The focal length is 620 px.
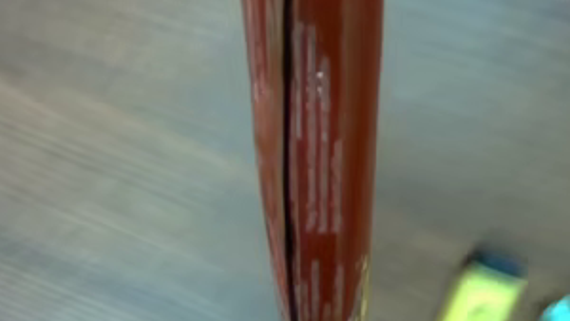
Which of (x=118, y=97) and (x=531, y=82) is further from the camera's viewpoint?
(x=118, y=97)

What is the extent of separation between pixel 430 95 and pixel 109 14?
0.452ft

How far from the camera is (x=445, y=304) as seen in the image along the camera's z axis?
0.27 meters

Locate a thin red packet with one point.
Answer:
[314, 145]

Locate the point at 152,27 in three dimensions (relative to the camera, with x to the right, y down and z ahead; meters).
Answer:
(-0.054, -0.055, 0.266)

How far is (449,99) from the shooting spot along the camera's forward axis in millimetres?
256

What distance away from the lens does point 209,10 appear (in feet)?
0.86

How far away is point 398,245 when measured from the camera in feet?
0.88

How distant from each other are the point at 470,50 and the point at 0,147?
206 millimetres

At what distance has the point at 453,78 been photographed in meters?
0.26

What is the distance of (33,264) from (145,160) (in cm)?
7.3

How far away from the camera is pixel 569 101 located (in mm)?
250

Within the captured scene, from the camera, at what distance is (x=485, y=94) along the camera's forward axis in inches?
10.00

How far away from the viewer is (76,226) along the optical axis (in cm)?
28.3

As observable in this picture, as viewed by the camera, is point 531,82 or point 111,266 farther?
point 111,266

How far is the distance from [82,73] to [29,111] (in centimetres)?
2.9

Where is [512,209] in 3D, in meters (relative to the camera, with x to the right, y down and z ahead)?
(0.099, 0.022, 0.260)
